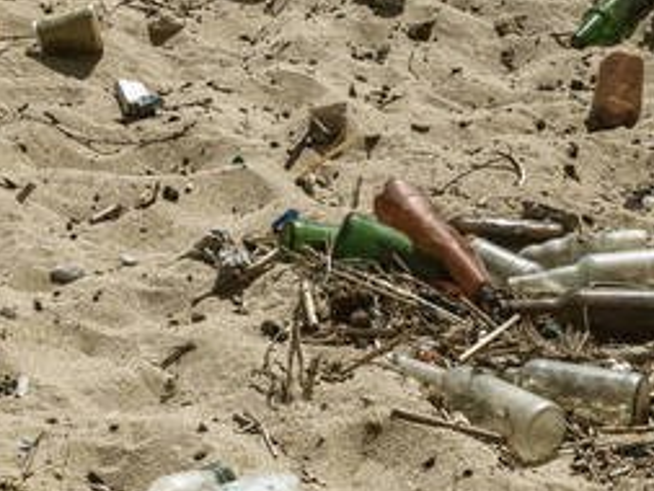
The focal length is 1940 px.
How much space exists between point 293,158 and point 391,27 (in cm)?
83

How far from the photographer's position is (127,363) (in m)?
4.02

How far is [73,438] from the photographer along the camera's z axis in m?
3.72

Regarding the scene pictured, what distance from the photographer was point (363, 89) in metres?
5.24

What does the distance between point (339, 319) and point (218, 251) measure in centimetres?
37

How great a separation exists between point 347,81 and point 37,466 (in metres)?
1.94

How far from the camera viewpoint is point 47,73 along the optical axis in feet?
17.2

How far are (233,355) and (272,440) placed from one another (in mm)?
322

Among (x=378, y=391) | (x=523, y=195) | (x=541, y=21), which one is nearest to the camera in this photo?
(x=378, y=391)

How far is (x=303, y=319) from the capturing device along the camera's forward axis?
415 cm

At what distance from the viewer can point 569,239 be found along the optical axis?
4468mm

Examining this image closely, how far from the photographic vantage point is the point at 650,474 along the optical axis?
3651 mm

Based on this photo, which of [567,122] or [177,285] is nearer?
[177,285]

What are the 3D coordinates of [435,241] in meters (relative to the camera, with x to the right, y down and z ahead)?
(0.24, -0.01, 4.36)

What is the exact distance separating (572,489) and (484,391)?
0.36m

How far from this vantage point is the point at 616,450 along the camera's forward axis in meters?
3.73

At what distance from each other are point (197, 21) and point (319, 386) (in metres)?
1.93

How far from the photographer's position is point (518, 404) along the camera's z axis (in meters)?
3.80

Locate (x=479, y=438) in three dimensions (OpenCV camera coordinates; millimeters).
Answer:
(296, 376, 3759)

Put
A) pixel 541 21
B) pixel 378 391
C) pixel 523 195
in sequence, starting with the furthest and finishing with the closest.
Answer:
pixel 541 21 > pixel 523 195 > pixel 378 391

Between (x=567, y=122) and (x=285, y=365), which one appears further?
(x=567, y=122)

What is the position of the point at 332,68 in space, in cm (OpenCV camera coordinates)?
(2, -48, 531)

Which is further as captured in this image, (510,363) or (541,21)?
(541,21)
